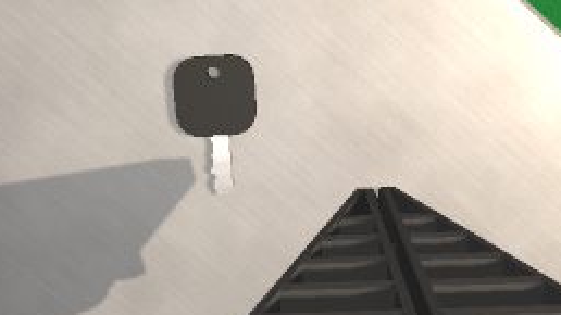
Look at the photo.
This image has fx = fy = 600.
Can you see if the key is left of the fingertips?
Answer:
Yep
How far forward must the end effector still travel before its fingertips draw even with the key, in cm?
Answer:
6.0 cm in the pointing direction.
